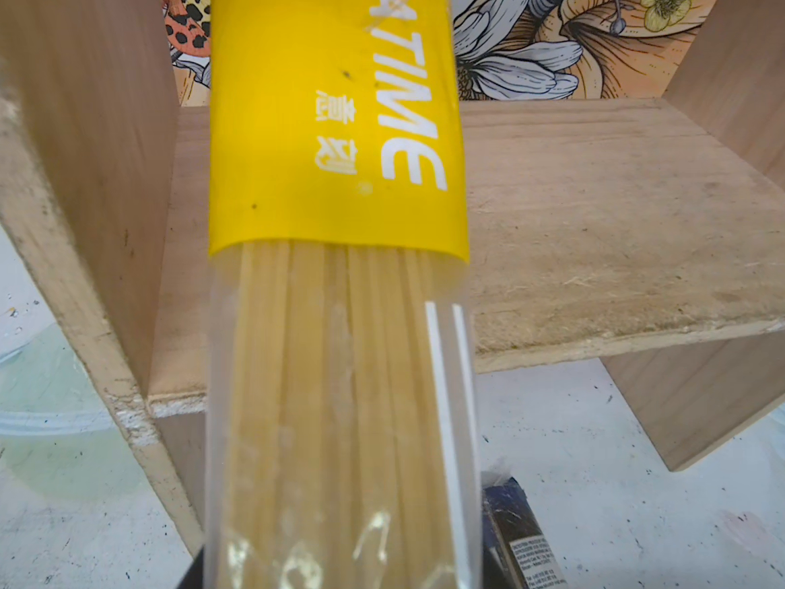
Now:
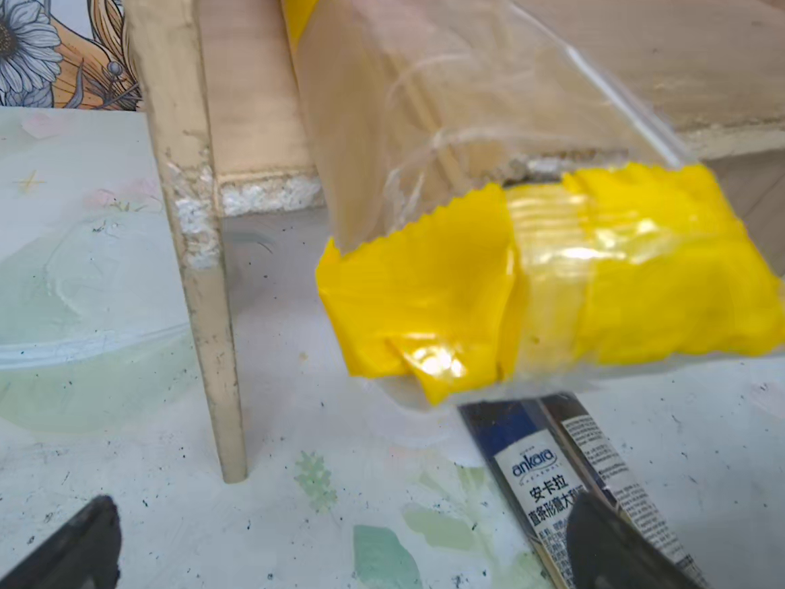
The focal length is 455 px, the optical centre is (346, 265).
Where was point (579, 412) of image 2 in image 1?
[531, 532]
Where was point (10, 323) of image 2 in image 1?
[40, 392]
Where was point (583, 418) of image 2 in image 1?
[534, 539]
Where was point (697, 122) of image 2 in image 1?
[590, 328]
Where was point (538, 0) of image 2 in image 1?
[493, 163]
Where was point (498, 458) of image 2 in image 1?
hidden
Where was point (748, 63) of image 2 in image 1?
[678, 245]
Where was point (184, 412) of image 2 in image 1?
hidden
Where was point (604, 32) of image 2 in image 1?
[543, 206]
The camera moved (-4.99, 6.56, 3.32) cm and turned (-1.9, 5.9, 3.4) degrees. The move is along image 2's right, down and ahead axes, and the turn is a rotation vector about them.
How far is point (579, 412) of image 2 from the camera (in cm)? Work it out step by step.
In image 1: (531, 532)
Lens distortion: small, but non-square pixels can throw off triangulation
Estimated depth ≈ 30.4 cm
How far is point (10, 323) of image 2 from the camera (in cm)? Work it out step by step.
In image 1: (40, 392)
Lens distortion: small, but non-square pixels can throw off triangulation
Estimated depth ≈ 32.9 cm
